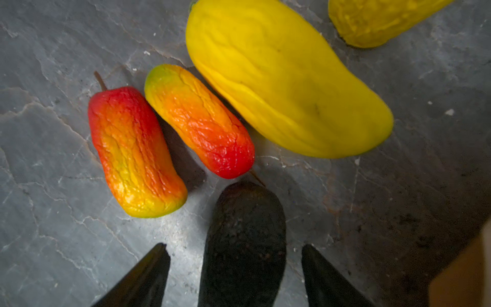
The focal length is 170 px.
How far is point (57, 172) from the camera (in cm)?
13.2
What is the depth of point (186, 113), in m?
0.10
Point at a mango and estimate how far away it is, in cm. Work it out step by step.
Pixel: (208, 128)
Edges: (154, 68), (247, 171)
Size in the image = √((247 - 154)² + (171 - 68)²) = 139 px
True size ≈ 8.0 cm
Depth = focal length × true size / size in the image = 170 × 8.0 / 139 = 9.8 cm
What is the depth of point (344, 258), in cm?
12.9
